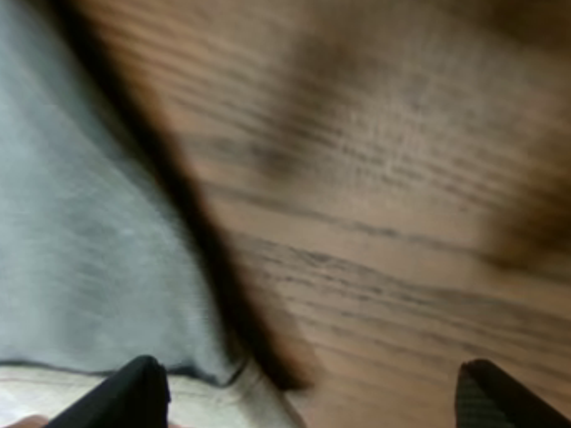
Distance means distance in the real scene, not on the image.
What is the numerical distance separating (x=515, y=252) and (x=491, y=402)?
32 millimetres

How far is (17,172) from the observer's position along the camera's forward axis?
0.406 ft

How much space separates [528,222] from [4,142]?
0.353ft

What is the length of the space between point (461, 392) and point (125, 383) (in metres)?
0.055

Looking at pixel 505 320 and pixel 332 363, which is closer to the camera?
pixel 505 320

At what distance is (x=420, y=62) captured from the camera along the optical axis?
0.080m

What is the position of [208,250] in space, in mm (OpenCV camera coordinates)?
(-17, 8, 124)

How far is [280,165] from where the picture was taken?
0.101 metres

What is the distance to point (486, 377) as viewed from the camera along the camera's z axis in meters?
0.083

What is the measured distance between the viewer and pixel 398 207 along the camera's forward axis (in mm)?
99

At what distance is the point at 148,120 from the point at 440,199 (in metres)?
0.056

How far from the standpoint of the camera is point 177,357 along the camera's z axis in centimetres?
15.2

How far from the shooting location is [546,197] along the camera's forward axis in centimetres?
8.9

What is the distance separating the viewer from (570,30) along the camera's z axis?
0.071 m

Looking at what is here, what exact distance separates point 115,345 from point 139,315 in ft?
0.061

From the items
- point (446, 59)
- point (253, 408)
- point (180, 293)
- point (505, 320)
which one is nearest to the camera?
point (446, 59)

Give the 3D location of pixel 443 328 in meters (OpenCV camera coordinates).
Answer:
(0.035, 0.025, 0.117)

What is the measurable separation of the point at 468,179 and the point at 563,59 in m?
0.025

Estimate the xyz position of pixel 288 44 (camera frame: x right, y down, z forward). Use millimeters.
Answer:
(1, -27, 85)

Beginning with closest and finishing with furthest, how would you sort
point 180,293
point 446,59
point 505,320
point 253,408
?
point 446,59 → point 505,320 → point 180,293 → point 253,408

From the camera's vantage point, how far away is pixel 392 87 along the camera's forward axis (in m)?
0.084

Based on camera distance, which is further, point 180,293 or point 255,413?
point 255,413

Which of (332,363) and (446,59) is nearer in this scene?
(446,59)
